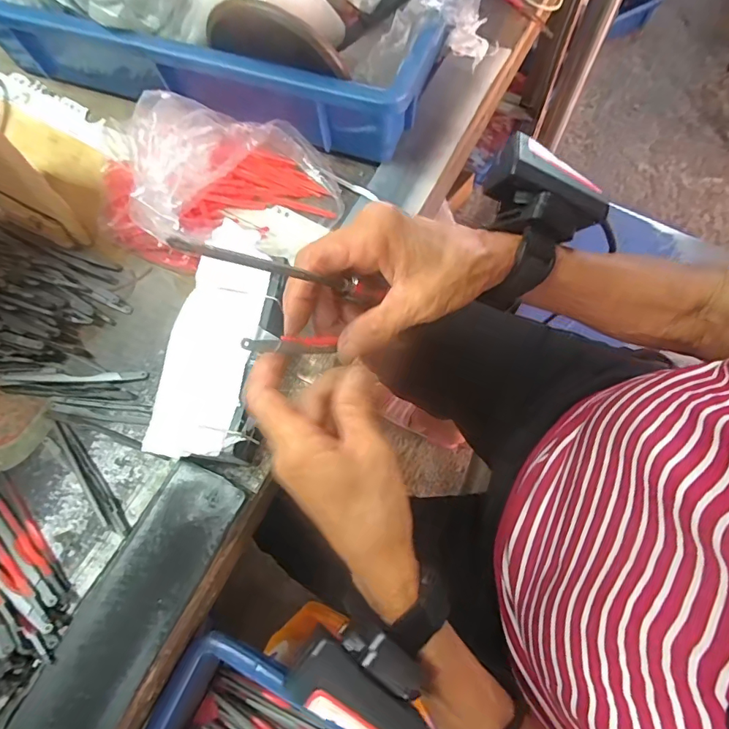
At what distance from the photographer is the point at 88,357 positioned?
37.0cm

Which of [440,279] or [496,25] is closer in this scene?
[440,279]

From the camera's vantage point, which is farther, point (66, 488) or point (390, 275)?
point (66, 488)

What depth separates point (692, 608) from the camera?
0.190m

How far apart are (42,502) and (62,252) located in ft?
0.658

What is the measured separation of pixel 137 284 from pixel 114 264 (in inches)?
1.12

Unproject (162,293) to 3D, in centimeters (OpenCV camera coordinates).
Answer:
(-16.7, -5.7, 39.0)

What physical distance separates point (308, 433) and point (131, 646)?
192mm

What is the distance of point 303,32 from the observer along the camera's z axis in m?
0.328

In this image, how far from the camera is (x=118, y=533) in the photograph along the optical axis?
315 mm

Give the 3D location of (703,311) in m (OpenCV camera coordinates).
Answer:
(0.228, -0.034, 0.304)

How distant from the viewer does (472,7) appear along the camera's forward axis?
35.7cm

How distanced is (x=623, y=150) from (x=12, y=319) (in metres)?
1.417

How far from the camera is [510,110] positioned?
102.6 cm

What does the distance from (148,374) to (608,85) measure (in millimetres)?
1498

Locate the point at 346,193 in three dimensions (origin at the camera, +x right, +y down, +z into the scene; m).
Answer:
(-0.016, -0.150, 0.419)

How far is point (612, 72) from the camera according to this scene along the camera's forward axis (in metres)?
1.327

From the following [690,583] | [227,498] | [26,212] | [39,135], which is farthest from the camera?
[39,135]

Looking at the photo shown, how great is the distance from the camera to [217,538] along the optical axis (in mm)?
304

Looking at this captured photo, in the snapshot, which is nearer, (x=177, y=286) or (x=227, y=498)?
(x=227, y=498)

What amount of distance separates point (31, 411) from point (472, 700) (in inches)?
14.25

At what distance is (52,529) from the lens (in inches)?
12.65

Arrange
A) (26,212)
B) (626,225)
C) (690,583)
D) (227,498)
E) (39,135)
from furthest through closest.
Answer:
(626,225) > (39,135) > (26,212) > (227,498) > (690,583)
